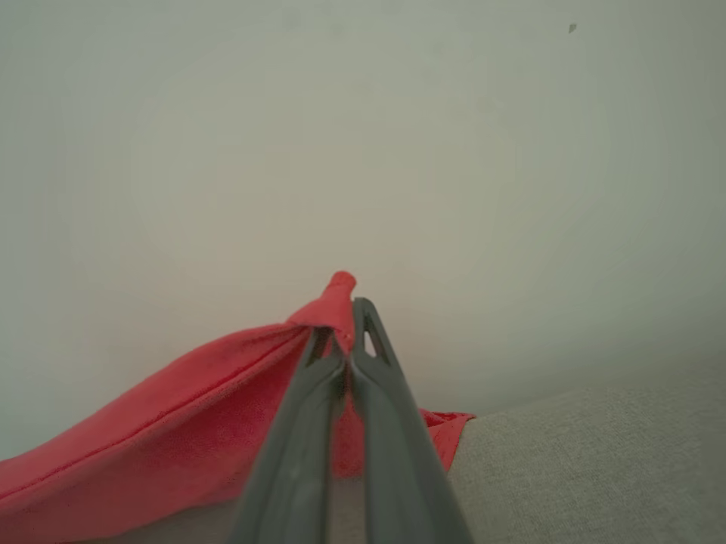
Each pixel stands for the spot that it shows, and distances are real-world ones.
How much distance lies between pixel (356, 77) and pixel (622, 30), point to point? 20.5 centimeters
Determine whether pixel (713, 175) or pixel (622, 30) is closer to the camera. pixel (622, 30)
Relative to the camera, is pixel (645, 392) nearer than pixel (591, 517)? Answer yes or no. no
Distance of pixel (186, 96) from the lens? 30.0 centimeters
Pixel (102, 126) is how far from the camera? 30.7 centimeters
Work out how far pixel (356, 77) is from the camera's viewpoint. 29.6 centimeters
